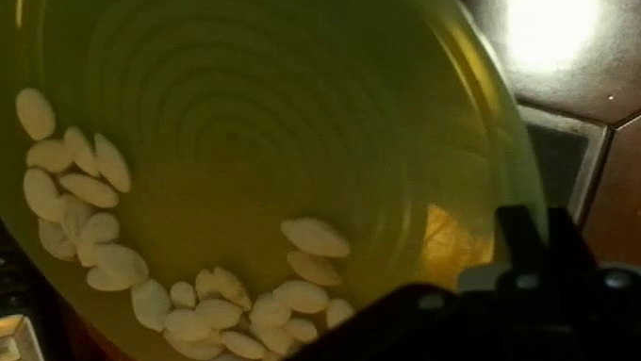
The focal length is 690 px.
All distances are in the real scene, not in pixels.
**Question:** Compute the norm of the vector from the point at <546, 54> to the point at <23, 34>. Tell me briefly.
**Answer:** Around 9.0 inches, point to point.

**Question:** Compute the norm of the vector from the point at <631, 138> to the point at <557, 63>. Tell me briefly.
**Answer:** Around 2.2 inches, point to point.

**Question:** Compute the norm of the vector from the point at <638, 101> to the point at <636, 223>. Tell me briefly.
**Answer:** Around 2.5 inches, point to point.

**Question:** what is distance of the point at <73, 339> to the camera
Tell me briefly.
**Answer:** 14.8 inches from the camera.

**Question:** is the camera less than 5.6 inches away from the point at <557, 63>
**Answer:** no

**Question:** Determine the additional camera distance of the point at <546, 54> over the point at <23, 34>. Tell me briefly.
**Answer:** Just about 4.4 inches.

